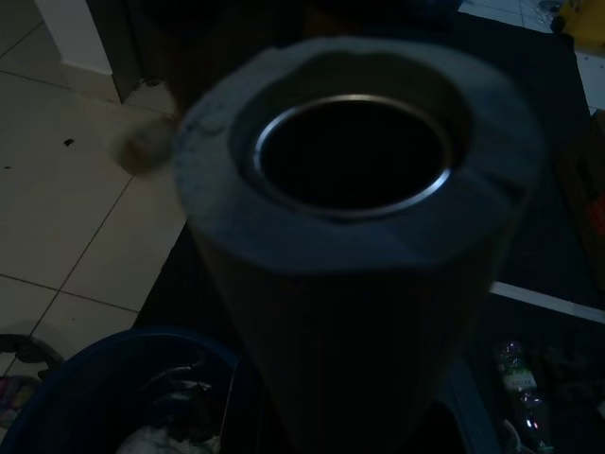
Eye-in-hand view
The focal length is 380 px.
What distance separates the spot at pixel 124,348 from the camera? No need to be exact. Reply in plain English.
Looking through the camera, the spot at pixel 124,348 is about 49 cm away.
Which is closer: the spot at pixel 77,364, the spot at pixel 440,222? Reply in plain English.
Between the spot at pixel 77,364 and the spot at pixel 440,222, the one that comes first in depth is the spot at pixel 440,222.
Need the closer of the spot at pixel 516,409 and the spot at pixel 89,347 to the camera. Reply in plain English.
Depth-wise, of the spot at pixel 516,409 and the spot at pixel 89,347, the nearer is the spot at pixel 89,347.
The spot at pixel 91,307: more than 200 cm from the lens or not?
no
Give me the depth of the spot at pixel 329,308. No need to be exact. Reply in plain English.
The image puts the spot at pixel 329,308 at a depth of 5 cm.
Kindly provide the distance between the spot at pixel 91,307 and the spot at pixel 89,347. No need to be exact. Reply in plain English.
As the crow flies, the spot at pixel 91,307 to the spot at pixel 89,347 is 39 cm.
